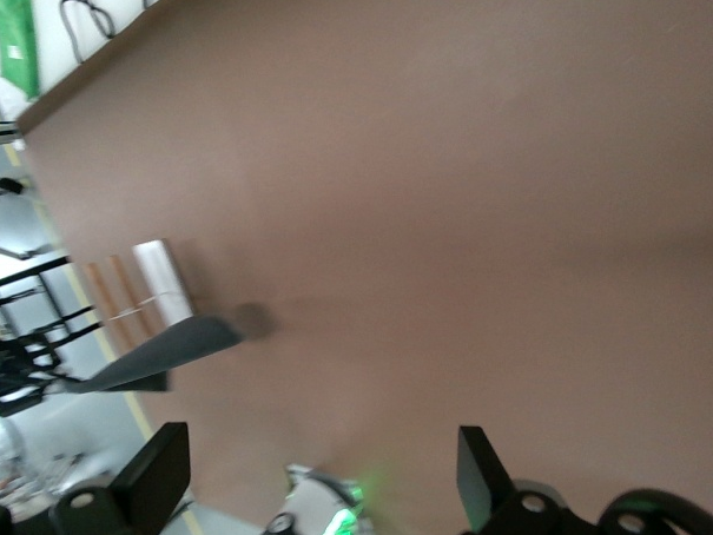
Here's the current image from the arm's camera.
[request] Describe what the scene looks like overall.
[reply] A large, plain brown surface fills most of the tilted view, with black gripper parts along the bottom and a device glowing green between them. On the left, a dark grey blade-like shape, a white block and some brown sticks sit near the surface's edge. Beyond that edge are a grey floor with a yellow line and some black framework.
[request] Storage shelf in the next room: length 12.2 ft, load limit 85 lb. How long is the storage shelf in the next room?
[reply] The storage shelf is 12.2 ft long.
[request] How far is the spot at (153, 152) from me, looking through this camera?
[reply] around 869 millimeters
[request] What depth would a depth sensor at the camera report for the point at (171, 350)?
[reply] around 805 millimeters
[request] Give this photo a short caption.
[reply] A tilted view of a mostly bare brown tabletop, with dark gripper fingers at the bottom edge.
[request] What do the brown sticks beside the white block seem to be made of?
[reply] Probably wood
